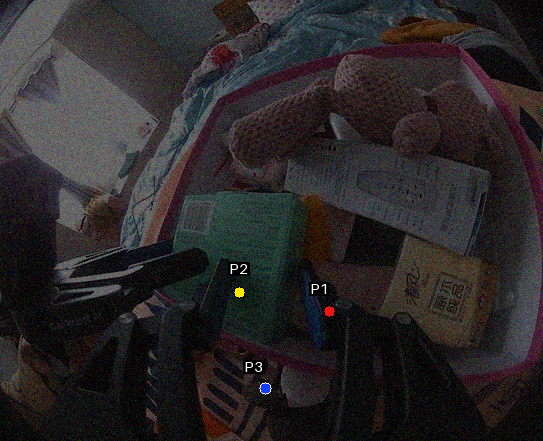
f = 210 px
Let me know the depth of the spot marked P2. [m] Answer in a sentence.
The spot marked P2 has a depth from the camera of 0.119m.
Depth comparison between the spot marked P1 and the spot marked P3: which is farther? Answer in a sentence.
In this photo, of the spot marked P1 and the spot marked P3, the more distant one is the spot marked P3.
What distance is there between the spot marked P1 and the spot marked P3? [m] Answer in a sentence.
The spot marked P1 and the spot marked P3 are 0.113m apart.
